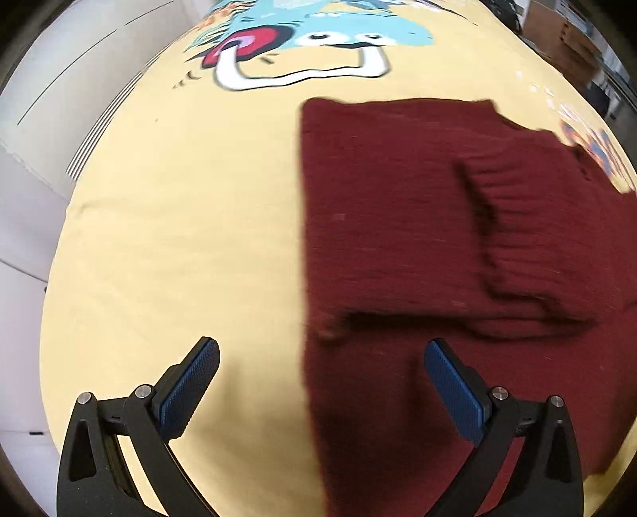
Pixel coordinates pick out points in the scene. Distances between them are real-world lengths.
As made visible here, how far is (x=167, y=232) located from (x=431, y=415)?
0.738ft

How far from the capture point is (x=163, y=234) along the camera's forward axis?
0.172 metres

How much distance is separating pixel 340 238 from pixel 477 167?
11.2 centimetres

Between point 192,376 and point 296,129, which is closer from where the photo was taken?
point 192,376

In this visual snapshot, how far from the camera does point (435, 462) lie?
95 millimetres

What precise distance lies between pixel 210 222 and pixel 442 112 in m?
0.209

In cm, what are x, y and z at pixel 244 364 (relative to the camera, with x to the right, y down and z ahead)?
(-4.7, 5.8, 13.5)

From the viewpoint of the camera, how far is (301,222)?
0.163 metres

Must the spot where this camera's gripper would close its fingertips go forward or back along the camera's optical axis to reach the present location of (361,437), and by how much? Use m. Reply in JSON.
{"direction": "back", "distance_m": 0.025}

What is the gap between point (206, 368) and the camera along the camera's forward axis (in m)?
0.096

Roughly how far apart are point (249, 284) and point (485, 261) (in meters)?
0.148

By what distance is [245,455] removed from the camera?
112 mm

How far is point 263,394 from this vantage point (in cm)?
12.6

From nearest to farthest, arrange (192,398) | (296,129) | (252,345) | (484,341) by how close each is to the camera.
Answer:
(192,398), (484,341), (252,345), (296,129)

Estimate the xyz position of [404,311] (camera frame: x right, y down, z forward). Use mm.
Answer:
(42, 22, 120)

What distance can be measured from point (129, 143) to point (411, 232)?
379 mm

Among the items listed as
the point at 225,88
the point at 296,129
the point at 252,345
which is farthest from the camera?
the point at 225,88

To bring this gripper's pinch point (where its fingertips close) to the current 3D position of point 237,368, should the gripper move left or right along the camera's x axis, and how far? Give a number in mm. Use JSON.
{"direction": "left", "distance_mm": 51}

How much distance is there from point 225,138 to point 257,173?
0.067 meters

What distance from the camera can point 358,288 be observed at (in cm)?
12.5

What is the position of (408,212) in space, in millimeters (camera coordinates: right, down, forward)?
(51, -33, 135)

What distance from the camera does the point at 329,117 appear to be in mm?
158

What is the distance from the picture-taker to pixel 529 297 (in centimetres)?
11.1

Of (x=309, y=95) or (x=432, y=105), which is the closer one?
(x=432, y=105)

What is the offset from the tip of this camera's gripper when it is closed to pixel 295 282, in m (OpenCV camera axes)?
(-0.017, -0.026, 0.021)

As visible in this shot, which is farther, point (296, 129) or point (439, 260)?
point (296, 129)

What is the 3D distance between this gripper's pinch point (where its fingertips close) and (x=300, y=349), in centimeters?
1.7
